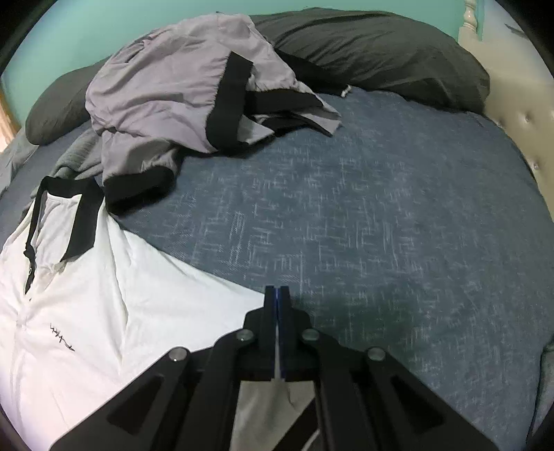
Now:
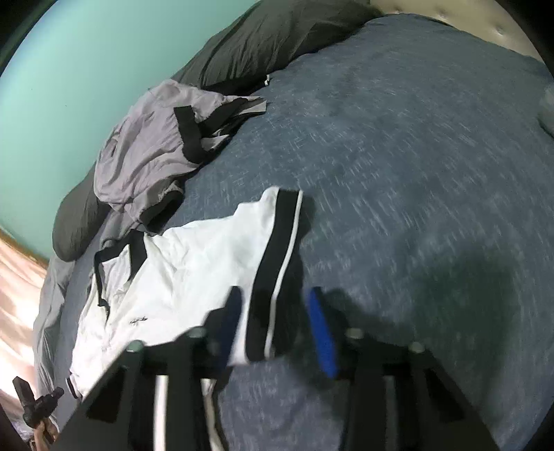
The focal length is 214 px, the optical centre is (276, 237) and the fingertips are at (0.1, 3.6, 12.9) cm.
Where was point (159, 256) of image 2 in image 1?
[110, 269]
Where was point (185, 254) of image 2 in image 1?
[148, 299]
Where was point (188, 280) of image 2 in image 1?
[141, 350]
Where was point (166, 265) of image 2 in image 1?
[115, 295]
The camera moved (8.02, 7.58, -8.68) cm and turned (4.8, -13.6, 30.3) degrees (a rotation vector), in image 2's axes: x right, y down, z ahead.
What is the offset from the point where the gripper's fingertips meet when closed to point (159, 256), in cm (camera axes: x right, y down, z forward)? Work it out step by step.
Match in image 1: (110, 269)
Lens distortion: too large to triangulate
Depth ≈ 24.4 cm
Right of the camera ≈ -14.9 cm
Down from the camera ≈ 2.4 cm
Offset = (right, down, depth) - fingertips = (-14.9, 2.4, 24.4) - (0.1, 3.6, 12.9) = (-15.0, -1.2, 11.5) cm
If I closed now, would that point be between the fingertips? no
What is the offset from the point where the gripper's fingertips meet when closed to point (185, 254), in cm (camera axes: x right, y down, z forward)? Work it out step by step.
Match in image 1: (148, 299)
Lens distortion: too large to triangulate
Depth ≈ 21.8 cm
Right of the camera ≈ -9.9 cm
Down from the camera ≈ 1.9 cm
Offset = (right, down, depth) - fingertips = (-9.9, 1.9, 21.8) - (0.1, 3.6, 12.9) = (-10.0, -1.7, 8.9) cm
If I closed now, would that point be between the fingertips? no
